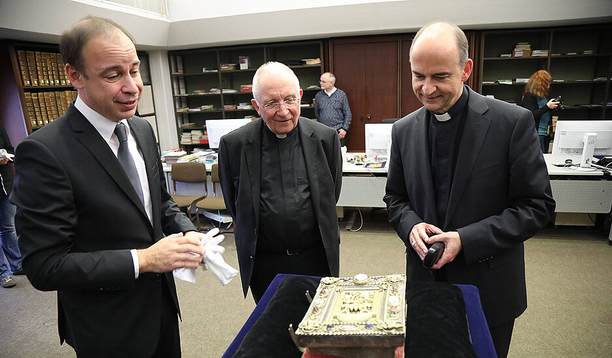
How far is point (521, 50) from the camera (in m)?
6.17
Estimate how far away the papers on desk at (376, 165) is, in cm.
439.8
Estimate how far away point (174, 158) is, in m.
4.93
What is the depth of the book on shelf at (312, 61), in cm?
683.2
